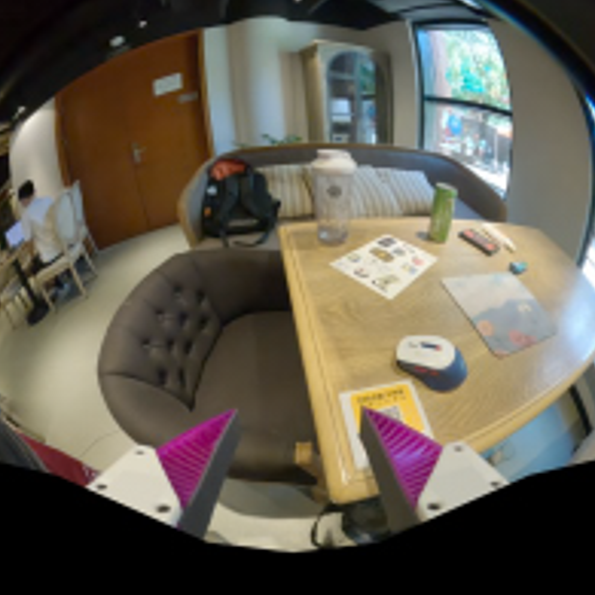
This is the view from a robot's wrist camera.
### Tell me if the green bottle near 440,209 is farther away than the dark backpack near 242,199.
No

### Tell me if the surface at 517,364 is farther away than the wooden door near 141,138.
No

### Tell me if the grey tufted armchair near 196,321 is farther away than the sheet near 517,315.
Yes

